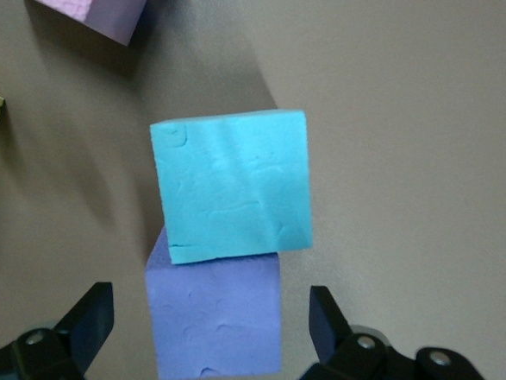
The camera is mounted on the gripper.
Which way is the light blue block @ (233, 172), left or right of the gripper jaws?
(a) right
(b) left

a

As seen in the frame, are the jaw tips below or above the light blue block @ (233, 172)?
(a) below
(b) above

a

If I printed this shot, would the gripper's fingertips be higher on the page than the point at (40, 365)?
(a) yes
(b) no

a

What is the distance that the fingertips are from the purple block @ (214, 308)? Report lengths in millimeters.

17 mm

